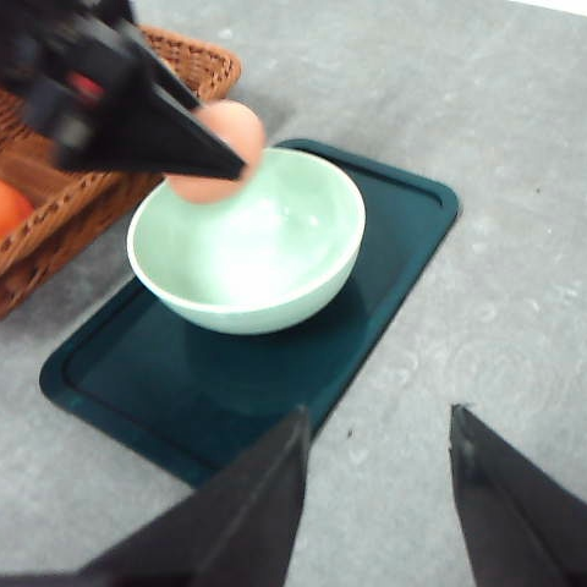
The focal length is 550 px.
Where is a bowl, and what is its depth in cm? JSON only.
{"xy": [251, 251], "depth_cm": 36.4}
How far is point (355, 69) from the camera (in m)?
0.534
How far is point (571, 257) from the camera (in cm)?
38.0
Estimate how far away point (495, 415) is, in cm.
30.8
